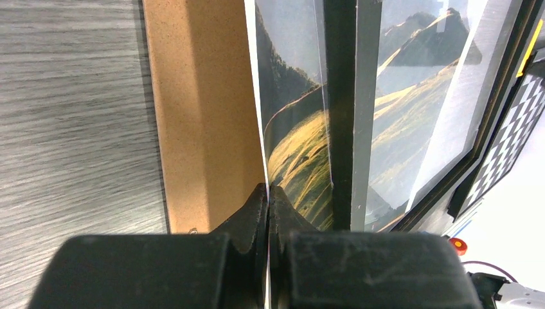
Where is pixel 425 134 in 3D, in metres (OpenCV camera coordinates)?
(0.171, -0.025, 0.310)

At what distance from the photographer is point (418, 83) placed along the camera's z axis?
25.0 cm

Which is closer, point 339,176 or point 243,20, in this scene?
point 243,20

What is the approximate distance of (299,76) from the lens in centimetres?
15.2

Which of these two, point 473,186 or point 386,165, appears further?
point 473,186

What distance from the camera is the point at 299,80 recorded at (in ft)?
0.502

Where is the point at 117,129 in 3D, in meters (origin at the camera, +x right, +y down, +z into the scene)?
(-0.065, -0.011, 0.115)

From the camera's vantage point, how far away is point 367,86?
0.169 meters

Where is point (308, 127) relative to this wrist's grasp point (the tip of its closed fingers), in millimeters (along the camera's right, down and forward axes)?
(25, -36, 22)

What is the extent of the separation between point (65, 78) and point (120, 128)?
0.086 ft

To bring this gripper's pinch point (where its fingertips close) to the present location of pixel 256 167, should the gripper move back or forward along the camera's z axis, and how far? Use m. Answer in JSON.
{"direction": "forward", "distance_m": 0.019}

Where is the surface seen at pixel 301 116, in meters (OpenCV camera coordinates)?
(0.017, -0.023, 0.165)

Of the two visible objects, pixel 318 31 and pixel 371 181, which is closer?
pixel 318 31

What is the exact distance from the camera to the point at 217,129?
14.3 cm

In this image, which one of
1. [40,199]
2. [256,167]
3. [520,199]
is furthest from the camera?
[520,199]

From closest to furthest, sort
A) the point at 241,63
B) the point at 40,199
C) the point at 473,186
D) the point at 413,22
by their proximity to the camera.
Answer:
the point at 40,199 → the point at 241,63 → the point at 413,22 → the point at 473,186

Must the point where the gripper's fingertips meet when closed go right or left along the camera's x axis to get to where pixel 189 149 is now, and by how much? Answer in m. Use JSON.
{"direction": "left", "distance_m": 0.039}

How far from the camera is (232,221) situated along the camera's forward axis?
9.3 cm

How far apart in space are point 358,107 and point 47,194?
0.163m

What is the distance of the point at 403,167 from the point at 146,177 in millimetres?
271

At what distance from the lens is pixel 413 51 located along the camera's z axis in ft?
0.726

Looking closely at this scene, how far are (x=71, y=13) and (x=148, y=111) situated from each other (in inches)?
1.65

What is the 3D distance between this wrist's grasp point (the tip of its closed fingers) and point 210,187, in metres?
0.033

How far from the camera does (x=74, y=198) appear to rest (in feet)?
0.382

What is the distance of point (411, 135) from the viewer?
0.944 feet

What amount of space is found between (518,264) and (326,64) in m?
0.919

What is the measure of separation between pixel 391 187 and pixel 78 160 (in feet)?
0.957
